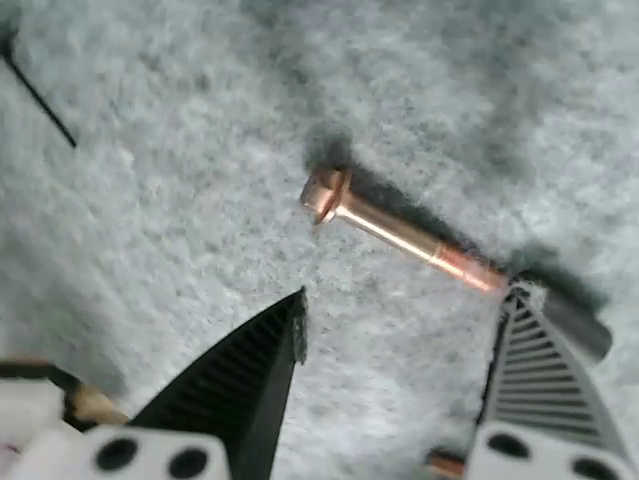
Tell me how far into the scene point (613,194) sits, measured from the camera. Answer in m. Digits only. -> 0.144
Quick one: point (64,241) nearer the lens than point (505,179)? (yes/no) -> no
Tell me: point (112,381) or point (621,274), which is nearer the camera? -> point (621,274)
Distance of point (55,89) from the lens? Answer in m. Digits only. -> 0.156
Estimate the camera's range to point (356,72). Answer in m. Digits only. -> 0.138
